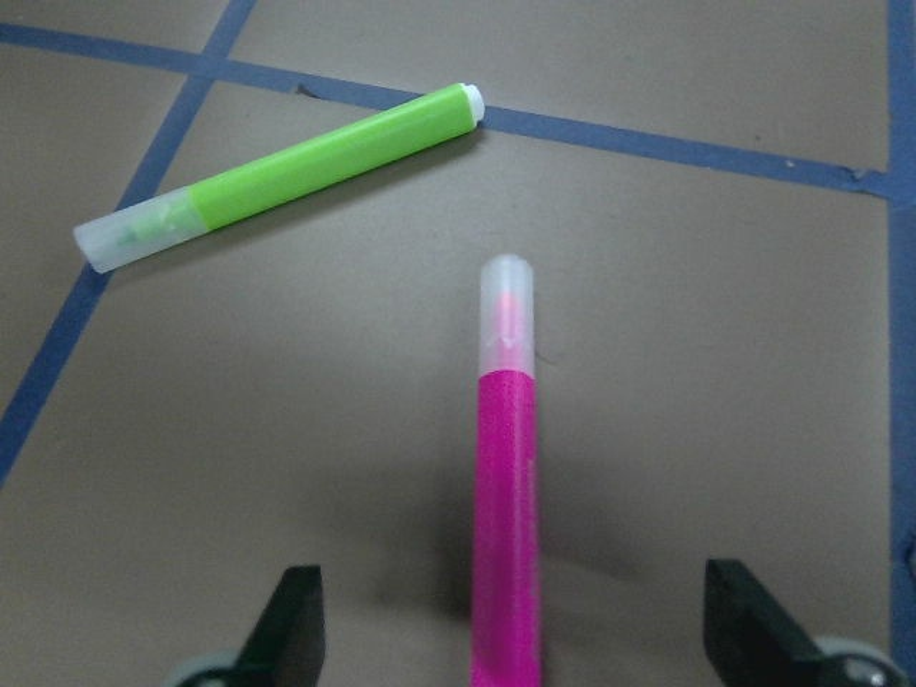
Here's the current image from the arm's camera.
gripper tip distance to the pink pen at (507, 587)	0.002 meters.
